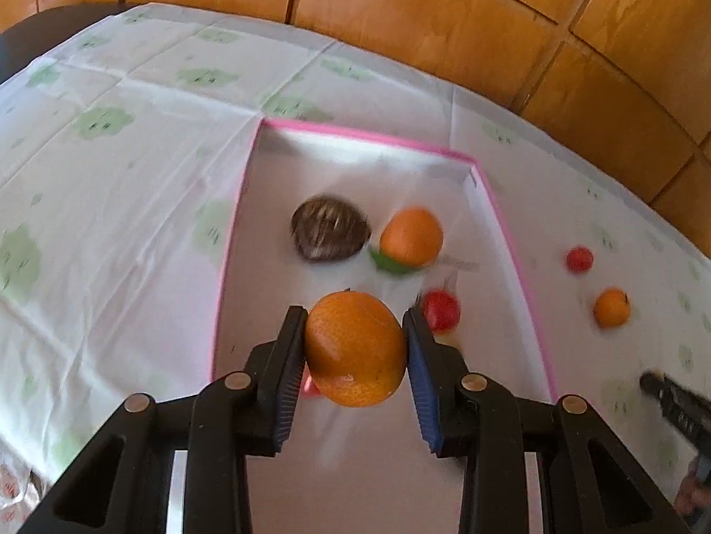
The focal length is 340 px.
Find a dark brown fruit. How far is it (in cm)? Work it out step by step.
Pixel: (330, 228)
Opposite edges: (294, 243), (363, 213)
Apparent size = sqrt((363 - 294)^2 + (243 - 213)^2) = 75 px
Real size ≈ 4.7 cm
Distance from the camera = focal length * real size / apparent size = 340 * 4.7 / 75 = 21.3 cm
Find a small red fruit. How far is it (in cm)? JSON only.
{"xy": [442, 308], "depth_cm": 19.0}
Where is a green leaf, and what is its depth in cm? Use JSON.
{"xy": [392, 263], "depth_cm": 20.9}
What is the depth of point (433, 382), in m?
0.077
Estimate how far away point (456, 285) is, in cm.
23.2
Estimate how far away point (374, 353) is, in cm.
9.7
